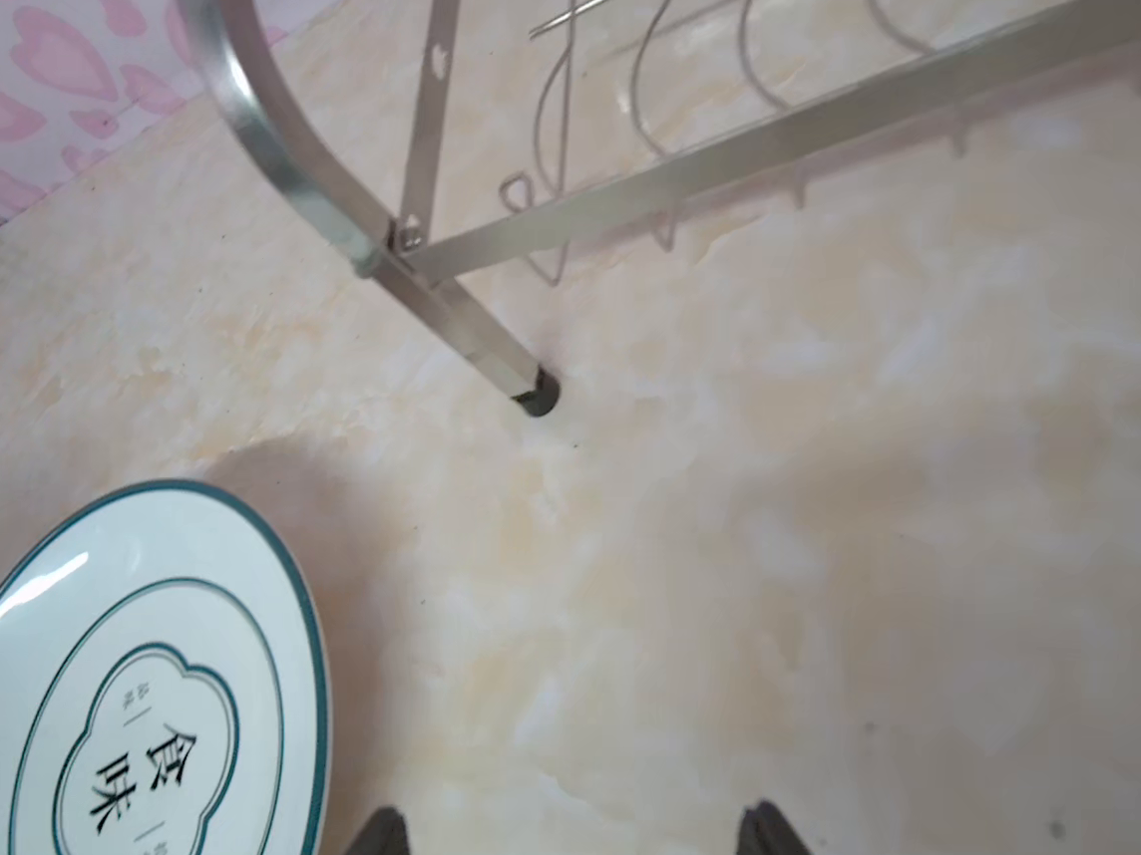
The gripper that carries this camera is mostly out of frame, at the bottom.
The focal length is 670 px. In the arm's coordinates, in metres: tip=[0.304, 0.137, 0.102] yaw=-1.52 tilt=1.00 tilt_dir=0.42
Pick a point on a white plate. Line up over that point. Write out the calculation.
White plate: at (153, 743)
Where the gripper would land: (743, 822)
Offset right in the image ~ -0.205 m
Offset up in the image ~ 0.024 m
Image right, in the arm's axes = (cos(yaw), sin(yaw)) = (cos(-1.52), sin(-1.52)) = (0.051, -0.999)
Image up, in the arm's axes = (-sin(yaw), cos(yaw)) = (0.999, 0.051)
Move = offset right * image right + offset up * image up = -0.205 * (0.051, -0.999) + 0.024 * (0.999, 0.051) = (0.014, 0.206) m
Target = tip + move = (0.304, 0.137) + (0.014, 0.206) = (0.318, 0.343) m
Length of the move = sqrt(0.014**2 + 0.206**2) = 0.206 m
Lined up before moving (within 0.02 m)? 0.206 >= 0.02, so no
